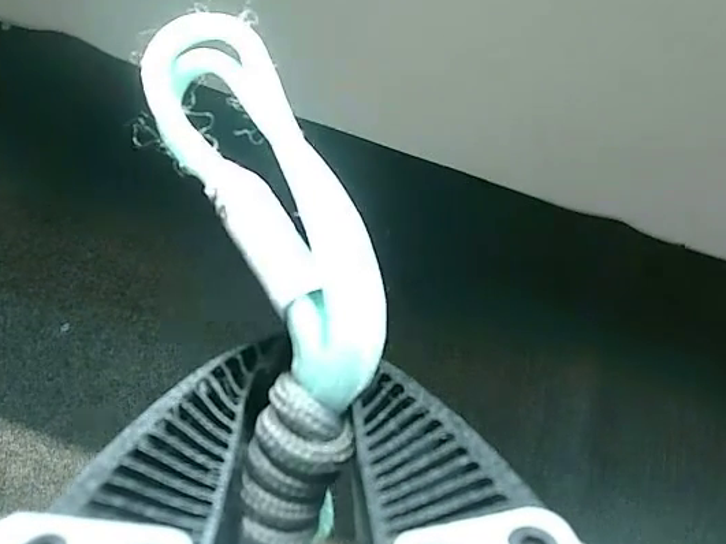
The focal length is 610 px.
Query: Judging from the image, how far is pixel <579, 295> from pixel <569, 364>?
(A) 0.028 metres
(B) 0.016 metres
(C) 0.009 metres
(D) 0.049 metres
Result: D
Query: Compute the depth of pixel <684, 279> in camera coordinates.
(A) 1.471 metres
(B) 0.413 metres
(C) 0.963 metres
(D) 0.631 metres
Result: B
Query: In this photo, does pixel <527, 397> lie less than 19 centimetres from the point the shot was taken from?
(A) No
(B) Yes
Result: A
